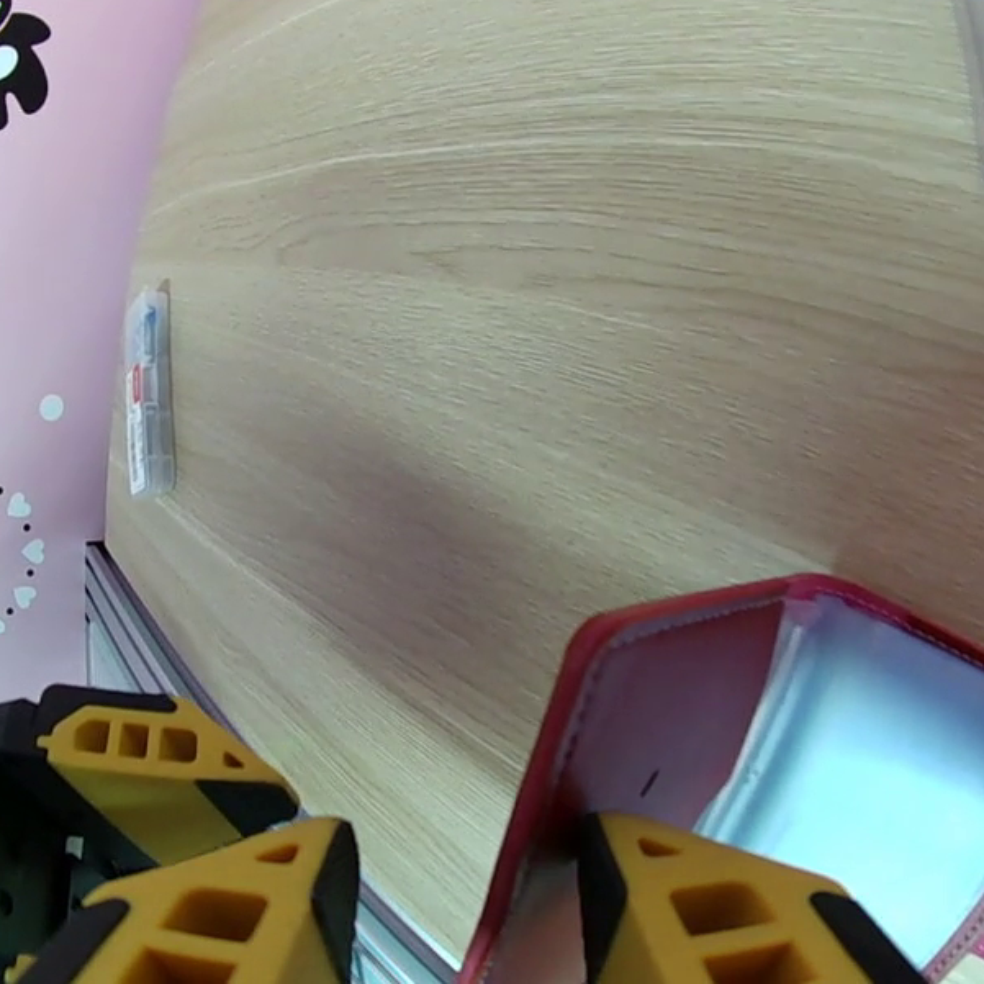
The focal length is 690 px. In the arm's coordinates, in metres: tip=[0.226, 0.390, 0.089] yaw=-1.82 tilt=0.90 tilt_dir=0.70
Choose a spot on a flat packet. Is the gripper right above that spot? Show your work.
Flat packet: pixel (148, 390)
Where the gripper would land: (720, 711)
Offset right in the image ≈ -0.329 m
Offset up in the image ≈ 0.116 m
Image right, in the arm's axes = (cos(yaw), sin(yaw)) = (cos(-1.82), sin(-1.82)) = (-0.247, -0.969)
Image up, in the arm's axes = (-sin(yaw), cos(yaw)) = (0.969, -0.247)
Move = offset right · image right + offset up · image up = -0.329 · (-0.247, -0.969) + 0.116 · (0.969, -0.247) = (0.194, 0.290) m
New position = tip + move = (0.226, 0.390) + (0.194, 0.290) = (0.420, 0.680) m
Distance to move = √(0.194² + 0.290²) = 0.349 m
Lined up (within 0.02 m)? 0.349 ≥ 0.02, so no
